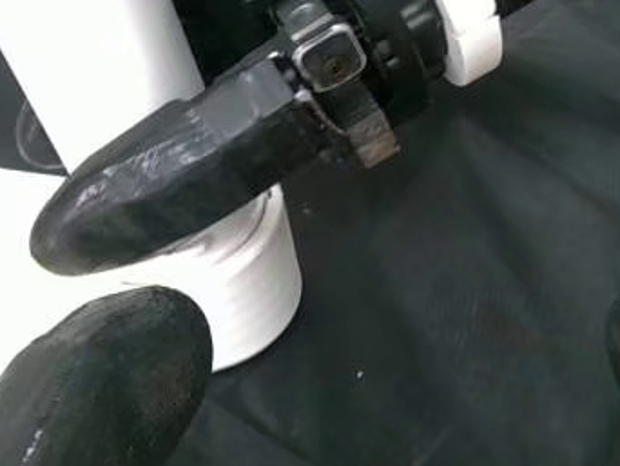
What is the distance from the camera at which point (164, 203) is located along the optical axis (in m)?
0.14

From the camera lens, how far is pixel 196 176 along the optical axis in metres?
0.14

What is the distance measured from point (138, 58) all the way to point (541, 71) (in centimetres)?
18.6

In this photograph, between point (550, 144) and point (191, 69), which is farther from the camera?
point (550, 144)

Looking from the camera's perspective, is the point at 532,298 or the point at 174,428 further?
the point at 532,298

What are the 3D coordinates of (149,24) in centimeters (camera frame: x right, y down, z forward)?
(-2.9, -3.8, 13.9)

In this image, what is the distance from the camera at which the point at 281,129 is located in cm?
13.9

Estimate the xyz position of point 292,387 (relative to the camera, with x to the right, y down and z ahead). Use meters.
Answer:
(-0.005, 0.045, 0.218)

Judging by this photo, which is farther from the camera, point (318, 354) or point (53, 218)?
point (318, 354)

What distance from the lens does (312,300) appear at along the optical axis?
0.777 feet

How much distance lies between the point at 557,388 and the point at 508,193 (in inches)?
2.83

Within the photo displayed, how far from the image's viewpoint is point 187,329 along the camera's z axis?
0.10 m

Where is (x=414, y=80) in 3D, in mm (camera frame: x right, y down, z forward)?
(21, -30, 147)

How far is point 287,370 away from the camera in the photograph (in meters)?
0.22

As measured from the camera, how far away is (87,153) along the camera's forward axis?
0.499 feet

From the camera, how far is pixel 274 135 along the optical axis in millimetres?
138

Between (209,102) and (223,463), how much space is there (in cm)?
11.2

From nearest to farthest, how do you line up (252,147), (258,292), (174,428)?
(174,428), (252,147), (258,292)

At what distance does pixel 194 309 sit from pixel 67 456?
38 mm

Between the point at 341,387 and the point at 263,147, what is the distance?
99 mm

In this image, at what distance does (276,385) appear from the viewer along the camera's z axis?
0.720ft

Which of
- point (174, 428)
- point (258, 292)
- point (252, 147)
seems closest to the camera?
point (174, 428)

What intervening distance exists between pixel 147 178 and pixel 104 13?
31 mm
